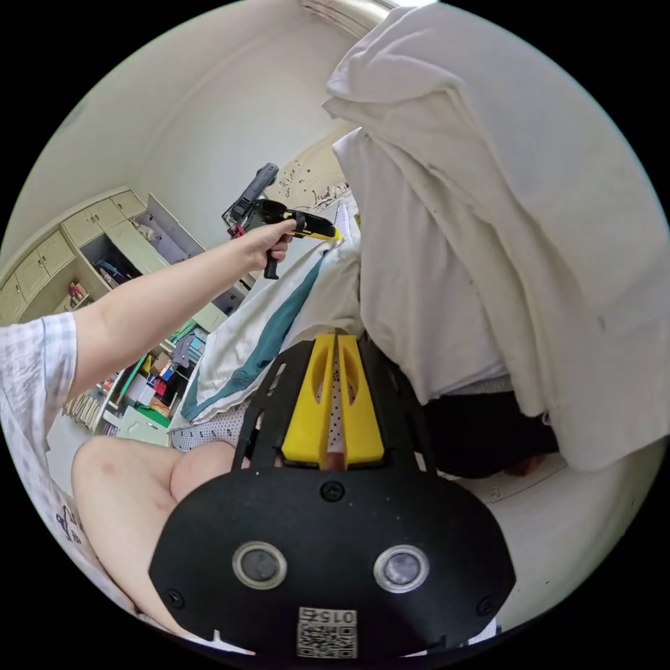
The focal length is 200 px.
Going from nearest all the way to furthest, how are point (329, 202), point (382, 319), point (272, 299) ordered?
point (382, 319), point (272, 299), point (329, 202)

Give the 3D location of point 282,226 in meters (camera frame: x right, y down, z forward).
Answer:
(-0.084, -0.182, 0.286)

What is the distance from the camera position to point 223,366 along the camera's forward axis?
32.5 centimetres

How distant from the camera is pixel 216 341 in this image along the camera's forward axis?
46.4 cm

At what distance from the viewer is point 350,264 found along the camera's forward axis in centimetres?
29.3

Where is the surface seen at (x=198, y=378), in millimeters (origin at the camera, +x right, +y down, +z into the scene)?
(-320, 95, 397)

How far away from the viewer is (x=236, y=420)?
0.772 feet

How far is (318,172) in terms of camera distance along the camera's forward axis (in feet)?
5.11

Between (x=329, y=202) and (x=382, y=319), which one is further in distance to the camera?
(x=329, y=202)

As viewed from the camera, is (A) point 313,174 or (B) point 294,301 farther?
(A) point 313,174

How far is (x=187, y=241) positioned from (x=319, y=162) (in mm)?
1893

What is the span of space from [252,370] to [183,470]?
0.16m

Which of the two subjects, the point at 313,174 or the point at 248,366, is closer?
the point at 248,366

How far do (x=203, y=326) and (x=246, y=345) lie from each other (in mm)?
2225

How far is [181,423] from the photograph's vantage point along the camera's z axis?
1.062 feet

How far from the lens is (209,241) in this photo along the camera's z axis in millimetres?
2031

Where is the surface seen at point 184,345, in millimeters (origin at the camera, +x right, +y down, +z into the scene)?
(-1249, 57, 1373)

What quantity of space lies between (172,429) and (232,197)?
7.870 ft

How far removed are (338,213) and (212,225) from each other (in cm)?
209.8

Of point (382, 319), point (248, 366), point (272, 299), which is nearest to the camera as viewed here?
point (382, 319)

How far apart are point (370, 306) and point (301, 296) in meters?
0.20

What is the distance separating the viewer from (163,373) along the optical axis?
1.52 meters

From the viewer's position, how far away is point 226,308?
2.68 metres
